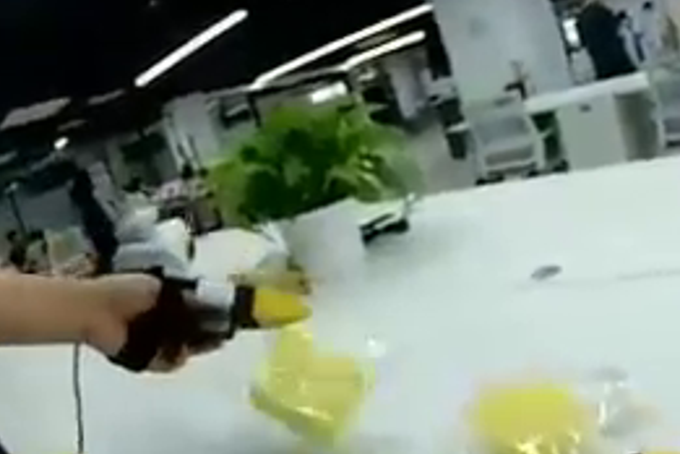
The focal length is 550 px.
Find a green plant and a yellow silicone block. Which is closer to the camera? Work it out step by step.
Green plant: pixel (311, 155), depth: about 93.8 cm
Yellow silicone block: pixel (538, 426), depth: about 33.9 cm
Depths: 33.9 < 93.8
Closer: yellow silicone block
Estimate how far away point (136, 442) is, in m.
0.57
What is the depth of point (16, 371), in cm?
103.8
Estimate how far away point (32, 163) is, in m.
5.00
